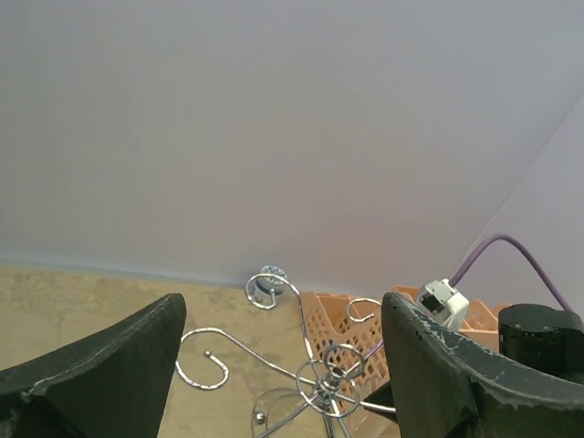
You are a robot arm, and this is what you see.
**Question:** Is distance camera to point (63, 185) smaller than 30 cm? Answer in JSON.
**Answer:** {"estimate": false}

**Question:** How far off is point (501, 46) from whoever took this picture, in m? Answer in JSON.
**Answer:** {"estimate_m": 0.781}

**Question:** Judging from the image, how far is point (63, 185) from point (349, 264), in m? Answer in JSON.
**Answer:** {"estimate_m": 0.627}

